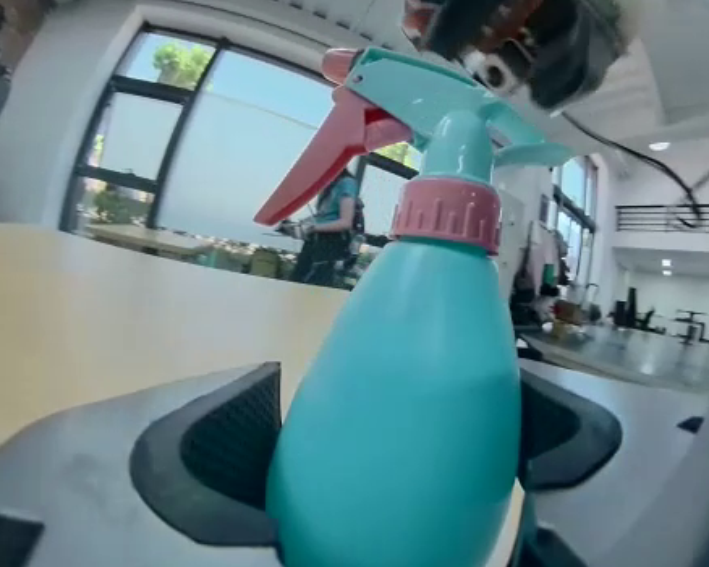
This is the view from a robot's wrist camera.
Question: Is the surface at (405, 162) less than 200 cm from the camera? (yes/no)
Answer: no

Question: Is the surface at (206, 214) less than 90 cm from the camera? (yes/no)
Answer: no

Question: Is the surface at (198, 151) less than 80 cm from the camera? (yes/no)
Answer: no

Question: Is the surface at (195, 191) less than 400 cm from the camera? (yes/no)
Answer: yes

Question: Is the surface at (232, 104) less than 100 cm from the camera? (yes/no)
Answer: no

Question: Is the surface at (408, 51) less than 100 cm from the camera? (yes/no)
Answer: no

